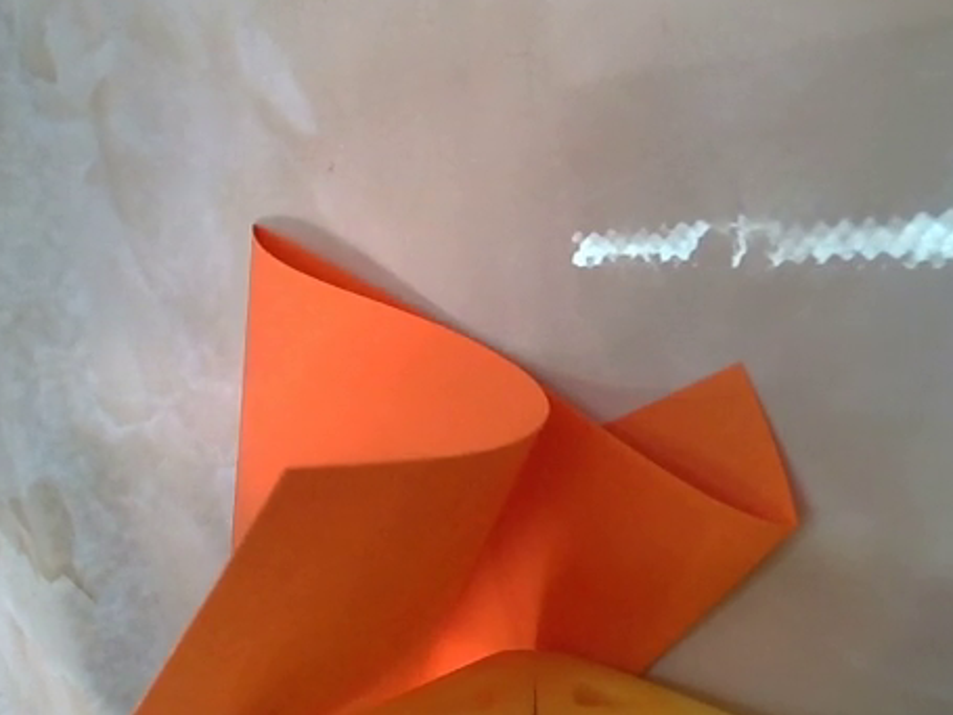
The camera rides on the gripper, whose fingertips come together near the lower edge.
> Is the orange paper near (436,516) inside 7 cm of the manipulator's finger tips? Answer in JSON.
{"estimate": true}
